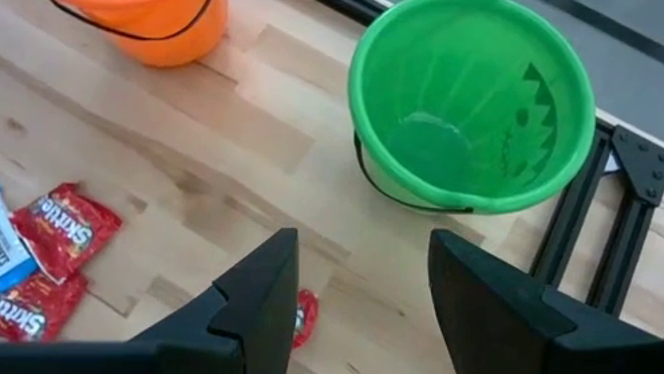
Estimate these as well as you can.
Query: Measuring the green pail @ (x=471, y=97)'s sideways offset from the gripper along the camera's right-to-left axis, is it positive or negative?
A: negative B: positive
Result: A: negative
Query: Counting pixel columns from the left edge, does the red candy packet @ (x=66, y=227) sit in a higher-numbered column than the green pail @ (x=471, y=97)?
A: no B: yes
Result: A: no
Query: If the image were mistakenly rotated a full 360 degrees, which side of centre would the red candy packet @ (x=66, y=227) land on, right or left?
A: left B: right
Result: A: left
